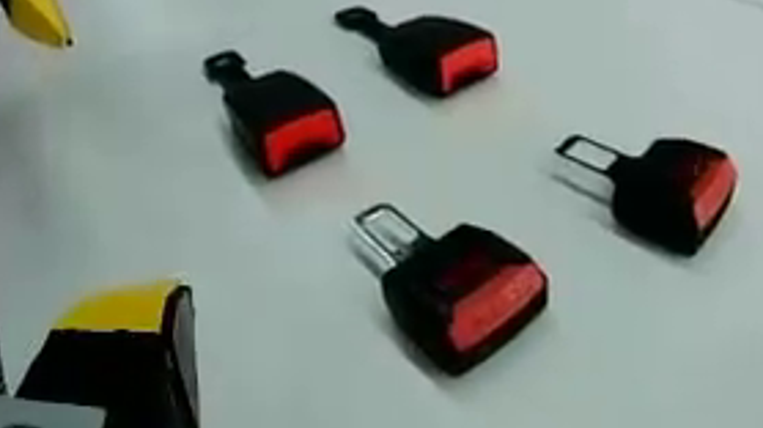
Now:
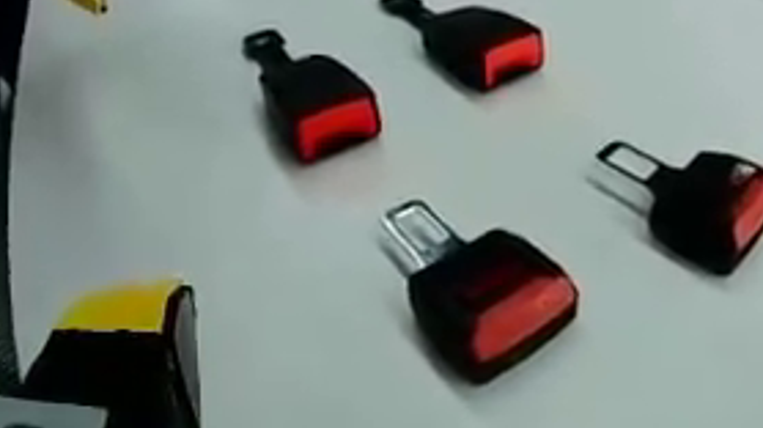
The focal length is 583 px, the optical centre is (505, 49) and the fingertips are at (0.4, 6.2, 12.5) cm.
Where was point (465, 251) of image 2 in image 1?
[434, 247]
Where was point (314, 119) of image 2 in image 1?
[279, 132]
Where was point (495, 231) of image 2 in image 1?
[462, 227]
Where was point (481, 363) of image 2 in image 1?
[458, 354]
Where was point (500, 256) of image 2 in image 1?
[470, 249]
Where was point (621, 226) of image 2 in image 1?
[584, 215]
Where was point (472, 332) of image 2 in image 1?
[448, 323]
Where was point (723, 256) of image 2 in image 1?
[686, 237]
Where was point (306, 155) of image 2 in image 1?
[273, 167]
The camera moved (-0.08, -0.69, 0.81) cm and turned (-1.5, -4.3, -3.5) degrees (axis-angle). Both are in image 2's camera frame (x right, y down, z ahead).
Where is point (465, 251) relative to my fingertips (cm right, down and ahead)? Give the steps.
Same point in image 1: (434, 247)
Lens distortion: small
Without the rotation = (434, 247) rotated by (1.5, 4.3, 3.5) degrees = (467, 226)
Shift in y = 226 - 251 = -25 px
Pixels from centre = 226 - 49 = 177 px
Depth = (focal length × move down - pixels from centre × move ahead) / shift = (583 × (-0.69) - 177 × 0.81) / (-25) = (-402.27 - 143.37) / (-25) = -545.64 / (-25) = 21.8 cm
Right of the camera ≈ -1.6 cm
Down from the camera ≈ 7.9 cm
From the fingertips = (right, down, depth) - fingertips = (-1.6, 7.9, 21.8) - (0.4, 6.2, 12.5) = (-2.0, 1.7, 9.3) cm
Between the fingers? no
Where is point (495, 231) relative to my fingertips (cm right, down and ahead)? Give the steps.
Same point in image 1: (462, 227)
Lens distortion: small
Without the rotation = (462, 227) rotated by (1.5, 4.3, 3.5) degrees = (496, 208)
Shift in y = 208 - 231 = -23 px
Pixels from centre = 208 - 49 = 159 px
Depth = (focal length × move down - pixels from centre × move ahead) / shift = (583 × (-0.69) - 159 × 0.81) / (-23) = (-402.27 - 128.79) / (-23) = -531.06 / (-23) = 23.1 cm
Right of the camera ≈ -0.4 cm
Down from the camera ≈ 7.5 cm
From the fingertips = (right, down, depth) - fingertips = (-0.4, 7.5, 23.1) - (0.4, 6.2, 12.5) = (-0.8, 1.3, 10.6) cm
Between the fingers? no
